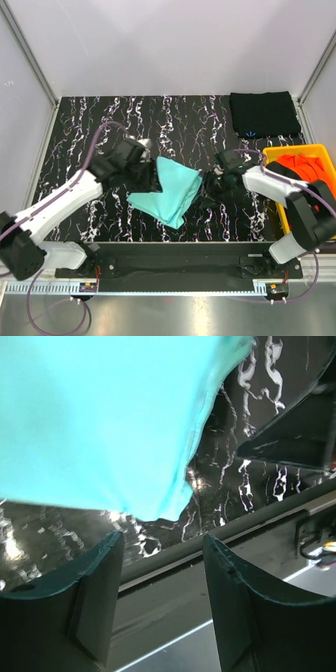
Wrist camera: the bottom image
(1) Which is at less depth: the point at (x=266, y=502) or the point at (x=63, y=438)?
Solution: the point at (x=63, y=438)
(2) Would you say the point at (x=312, y=371) or the teal shirt at (x=89, y=413) is farther from the camera?
Solution: the point at (x=312, y=371)
(3) Which sits further from the lens, the point at (x=156, y=574) or the point at (x=325, y=485)?
Solution: the point at (x=325, y=485)
(4) How far away does the point at (x=163, y=376) sit from the point where this was shot?
Solution: approx. 0.243 metres
(5) What's the camera's distance to the point at (x=253, y=561)?
Solution: approx. 0.429 metres
